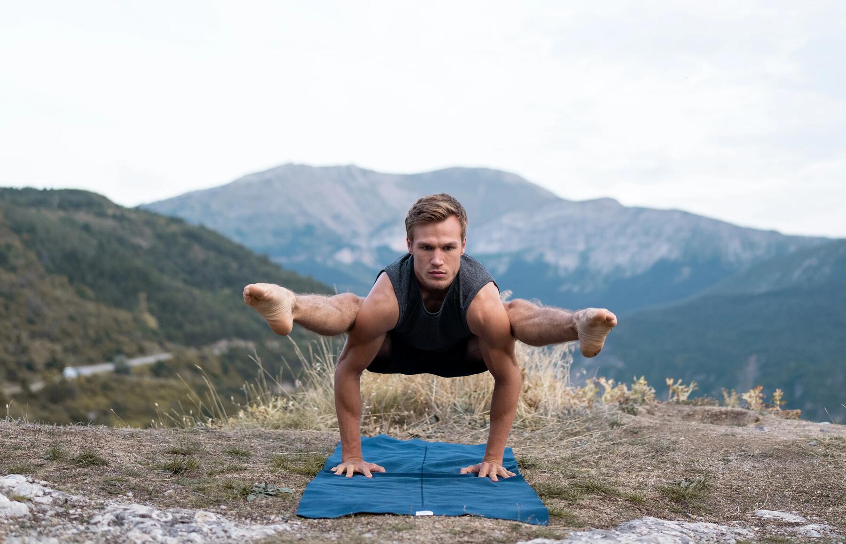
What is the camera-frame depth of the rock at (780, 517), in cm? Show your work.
Edge pixels: (753, 512), (807, 520)
True size across the view ≈ 27.4 cm
Size in the image = √((807 − 753)² + (520 − 512)²) = 55 px
Focal length ≈ 740 px
Distance from the camera = focal length × true size ÷ size in the image = 740 × 27.4 ÷ 55 = 368.7 cm
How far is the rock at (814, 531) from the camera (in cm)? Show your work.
Edge pixels: (791, 529), (831, 531)
True size across the view ≈ 18.7 cm
Size in the image = √((831 − 791)² + (531 − 529)²) = 40 px
Distance from the camera = focal length × true size ÷ size in the image = 740 × 18.7 ÷ 40 = 345.9 cm
